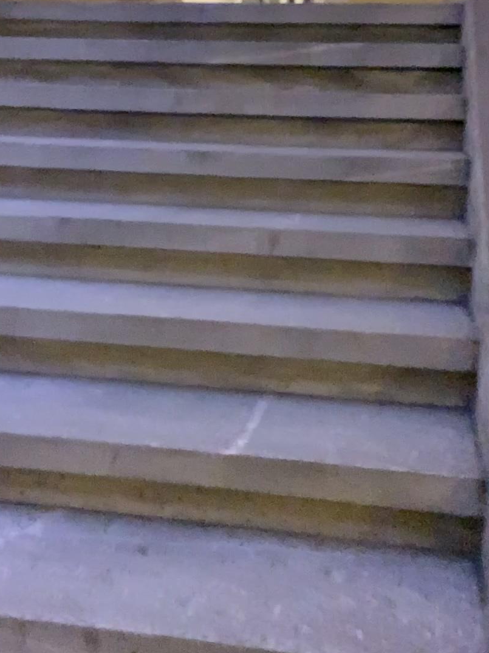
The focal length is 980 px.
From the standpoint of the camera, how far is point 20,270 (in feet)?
7.47

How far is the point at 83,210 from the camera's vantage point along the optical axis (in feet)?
7.68

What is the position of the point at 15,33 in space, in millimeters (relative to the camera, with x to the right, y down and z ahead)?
(-785, -1006, 3282)

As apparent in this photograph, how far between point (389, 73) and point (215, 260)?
0.97m

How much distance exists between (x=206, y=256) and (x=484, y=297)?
2.36 ft

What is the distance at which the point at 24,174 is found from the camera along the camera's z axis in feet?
8.80

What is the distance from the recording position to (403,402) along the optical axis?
1924 millimetres

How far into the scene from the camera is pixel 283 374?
2.01 m

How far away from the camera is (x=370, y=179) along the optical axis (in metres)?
2.53

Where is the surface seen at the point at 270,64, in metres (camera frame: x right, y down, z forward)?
(0.08, -0.81, 3.01)

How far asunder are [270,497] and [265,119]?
144 cm

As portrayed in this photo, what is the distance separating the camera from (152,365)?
2040 millimetres

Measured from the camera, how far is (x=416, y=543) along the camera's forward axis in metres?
1.66

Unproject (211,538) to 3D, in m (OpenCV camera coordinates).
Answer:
(-0.06, 0.36, 1.68)

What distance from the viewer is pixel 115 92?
2866mm

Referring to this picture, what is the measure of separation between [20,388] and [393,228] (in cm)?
92
